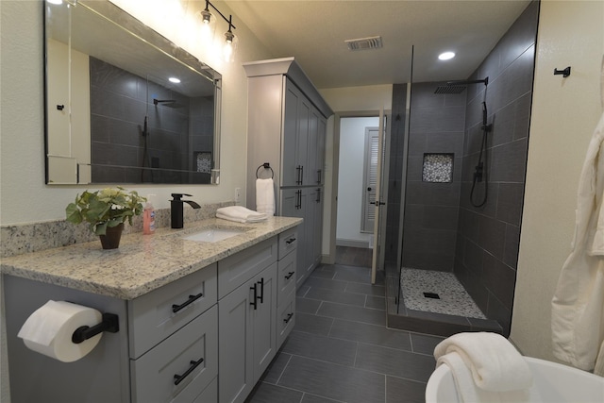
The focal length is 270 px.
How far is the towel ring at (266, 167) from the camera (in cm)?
240.7
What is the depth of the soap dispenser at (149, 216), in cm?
141.9
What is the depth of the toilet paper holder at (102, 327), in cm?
74.7
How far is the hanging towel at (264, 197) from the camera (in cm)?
233.8
